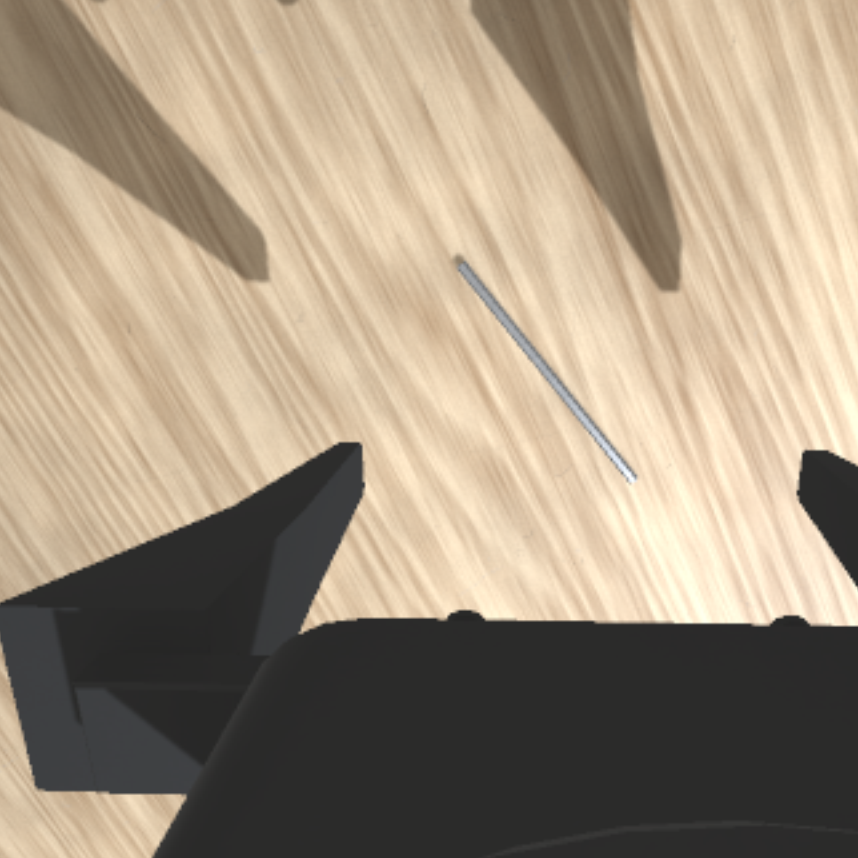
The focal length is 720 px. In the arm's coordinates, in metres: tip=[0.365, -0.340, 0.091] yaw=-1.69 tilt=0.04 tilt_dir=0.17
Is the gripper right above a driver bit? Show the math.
Driver bit: at (544, 371)
Where the gripper would land: (573, 412)
Offset right in the image ≈ -0.008 m
Offset up in the image ≈ 0.012 m
Image right, in the arm's axes = (cos(yaw), sin(yaw)) = (cos(-1.69), sin(-1.69)) = (-0.119, -0.993)
Image up, in the arm's axes = (-sin(yaw), cos(yaw)) = (0.993, -0.119)
Move = offset right × image right + offset up × image up = -0.008 × (-0.119, -0.993) + 0.012 × (0.993, -0.119) = (0.013, 0.007) m
Goal = tip + move = (0.365, -0.340) + (0.013, 0.007) = (0.378, -0.333) m
Length of the move = √(0.013² + 0.007²) = 0.015 m
Lined up (within 0.02 m)? 0.015 < 0.02, so yes
